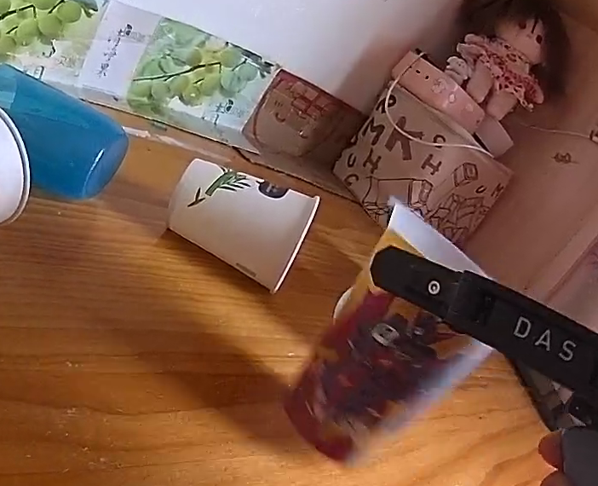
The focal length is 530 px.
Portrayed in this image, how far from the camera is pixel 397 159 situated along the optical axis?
0.659 metres

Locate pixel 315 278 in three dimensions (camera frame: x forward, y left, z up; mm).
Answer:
(423, -13, -28)

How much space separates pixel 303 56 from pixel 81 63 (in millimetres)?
263

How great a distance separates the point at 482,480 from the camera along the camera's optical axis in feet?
1.118

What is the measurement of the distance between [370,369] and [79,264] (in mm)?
161

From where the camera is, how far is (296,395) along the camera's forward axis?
0.833 feet

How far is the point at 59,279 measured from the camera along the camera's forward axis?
24.7 centimetres

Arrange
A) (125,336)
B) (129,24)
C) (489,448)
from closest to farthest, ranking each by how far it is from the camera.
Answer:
1. (125,336)
2. (489,448)
3. (129,24)

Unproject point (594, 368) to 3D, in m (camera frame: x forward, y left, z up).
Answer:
(0.139, -0.093, -0.030)

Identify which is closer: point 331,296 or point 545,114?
point 331,296

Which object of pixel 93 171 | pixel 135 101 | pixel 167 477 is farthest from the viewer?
pixel 135 101

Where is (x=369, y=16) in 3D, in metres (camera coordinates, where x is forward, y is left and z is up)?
(0.626, -0.104, 0.290)

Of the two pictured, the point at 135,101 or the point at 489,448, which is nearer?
the point at 489,448

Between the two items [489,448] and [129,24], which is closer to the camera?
[489,448]

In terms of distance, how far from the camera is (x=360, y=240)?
575 mm

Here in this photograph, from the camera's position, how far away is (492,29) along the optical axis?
65.8 centimetres

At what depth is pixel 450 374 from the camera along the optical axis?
219mm

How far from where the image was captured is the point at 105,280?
0.268 metres

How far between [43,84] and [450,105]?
488mm

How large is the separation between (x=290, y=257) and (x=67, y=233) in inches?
5.24

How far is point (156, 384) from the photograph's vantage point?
0.228m

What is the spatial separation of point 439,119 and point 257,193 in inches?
14.90

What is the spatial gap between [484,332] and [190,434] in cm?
13.4
